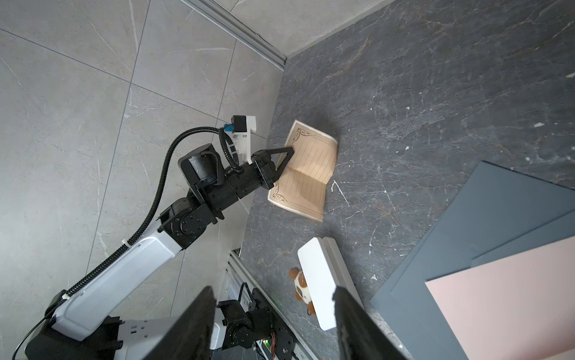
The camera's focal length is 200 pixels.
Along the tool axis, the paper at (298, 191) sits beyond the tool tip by 13 in.
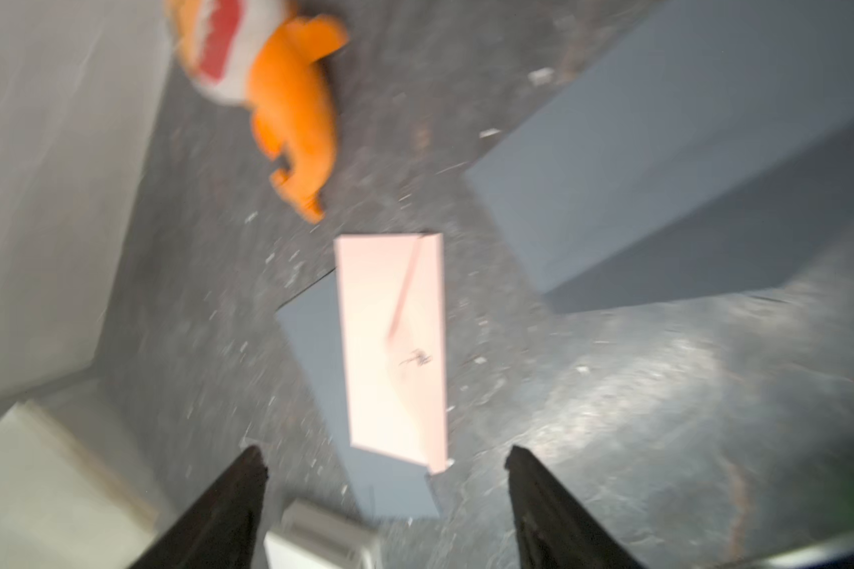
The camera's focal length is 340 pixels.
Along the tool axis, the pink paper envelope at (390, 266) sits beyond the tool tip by 9 in.
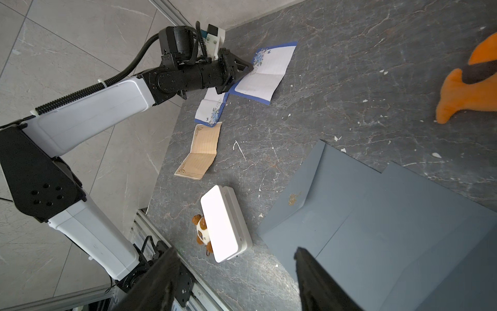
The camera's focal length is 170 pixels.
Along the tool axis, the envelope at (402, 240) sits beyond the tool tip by 4 in.
